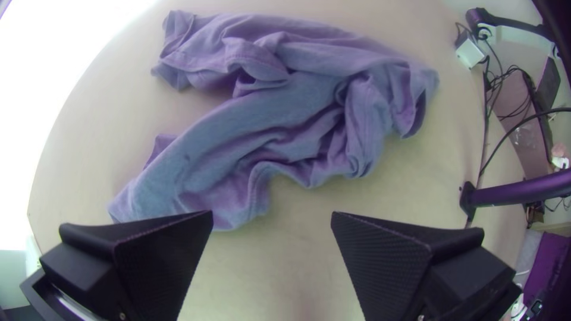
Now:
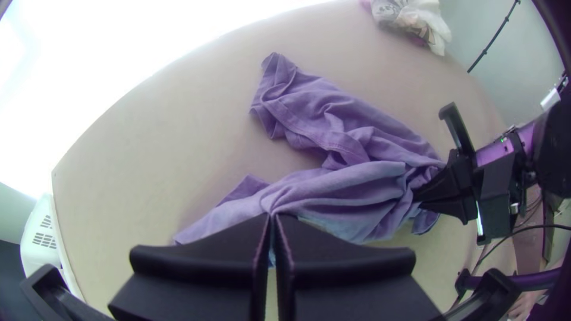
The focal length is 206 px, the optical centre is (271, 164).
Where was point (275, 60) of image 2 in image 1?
[172, 17]
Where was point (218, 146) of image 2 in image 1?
[132, 120]
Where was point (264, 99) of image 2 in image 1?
[163, 56]
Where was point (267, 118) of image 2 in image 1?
[169, 72]
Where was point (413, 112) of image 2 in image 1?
[343, 17]
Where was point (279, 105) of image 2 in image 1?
[177, 54]
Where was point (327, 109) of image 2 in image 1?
[224, 35]
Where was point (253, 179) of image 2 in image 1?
[163, 138]
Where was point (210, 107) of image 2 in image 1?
[122, 87]
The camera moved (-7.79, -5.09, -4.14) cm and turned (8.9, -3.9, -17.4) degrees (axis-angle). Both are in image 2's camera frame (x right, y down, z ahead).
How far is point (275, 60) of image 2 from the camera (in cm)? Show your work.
In image 1: (172, 17)
Lens distortion: too large to triangulate
Depth by eye ≈ 33.3 cm
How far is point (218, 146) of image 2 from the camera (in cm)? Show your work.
In image 1: (132, 120)
Lens distortion: too large to triangulate
Depth by eye ≈ 30.3 cm
